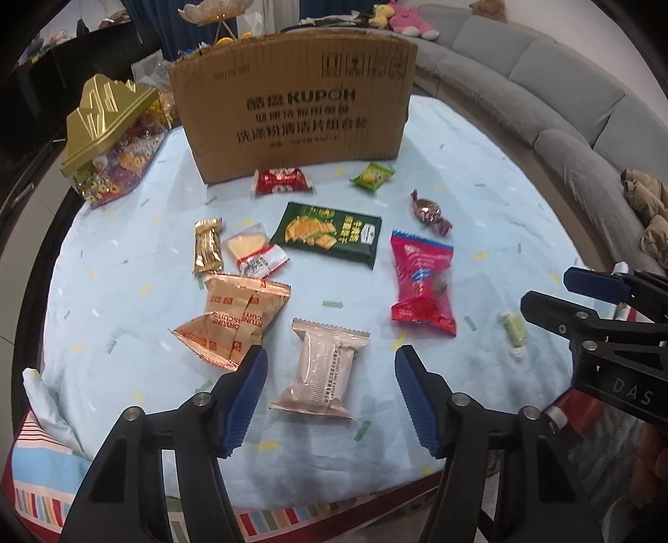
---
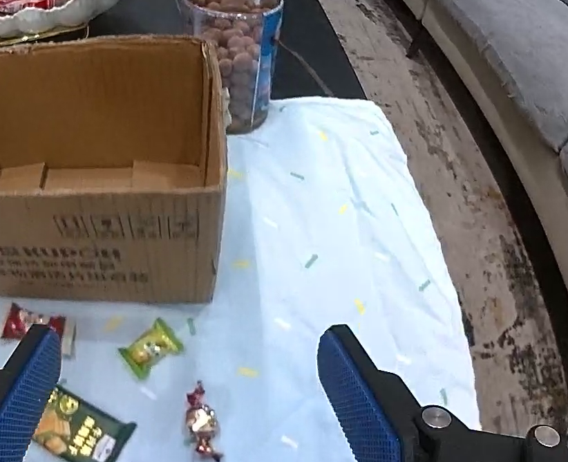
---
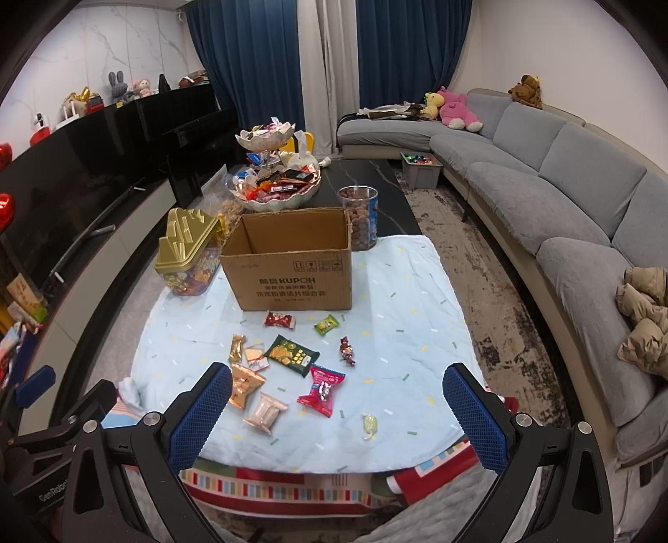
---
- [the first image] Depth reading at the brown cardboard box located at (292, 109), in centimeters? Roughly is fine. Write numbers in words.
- twenty centimetres
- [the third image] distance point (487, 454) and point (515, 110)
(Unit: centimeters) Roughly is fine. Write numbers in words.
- two hundred thirty-four centimetres
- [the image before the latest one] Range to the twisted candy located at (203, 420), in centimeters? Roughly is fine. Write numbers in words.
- twenty-seven centimetres
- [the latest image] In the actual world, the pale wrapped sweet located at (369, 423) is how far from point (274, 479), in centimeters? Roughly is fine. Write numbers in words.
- twenty-four centimetres
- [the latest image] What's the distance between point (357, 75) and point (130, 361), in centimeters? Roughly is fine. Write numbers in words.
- three hundred one centimetres
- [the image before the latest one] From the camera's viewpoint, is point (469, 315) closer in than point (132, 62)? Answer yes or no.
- no
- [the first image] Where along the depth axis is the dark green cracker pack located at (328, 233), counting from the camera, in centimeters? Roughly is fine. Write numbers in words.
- twenty-one centimetres
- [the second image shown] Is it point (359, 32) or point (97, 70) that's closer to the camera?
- point (97, 70)
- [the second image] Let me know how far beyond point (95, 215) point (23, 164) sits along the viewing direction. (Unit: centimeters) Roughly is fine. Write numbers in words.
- fourteen centimetres
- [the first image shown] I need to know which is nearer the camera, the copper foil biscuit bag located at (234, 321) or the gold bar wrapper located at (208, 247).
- the copper foil biscuit bag
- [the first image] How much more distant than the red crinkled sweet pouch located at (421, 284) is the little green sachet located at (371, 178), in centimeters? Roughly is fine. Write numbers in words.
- seven centimetres
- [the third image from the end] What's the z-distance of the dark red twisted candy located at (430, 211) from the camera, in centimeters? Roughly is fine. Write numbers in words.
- twenty-two centimetres
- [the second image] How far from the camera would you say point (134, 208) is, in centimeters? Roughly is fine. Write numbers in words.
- twenty-one centimetres
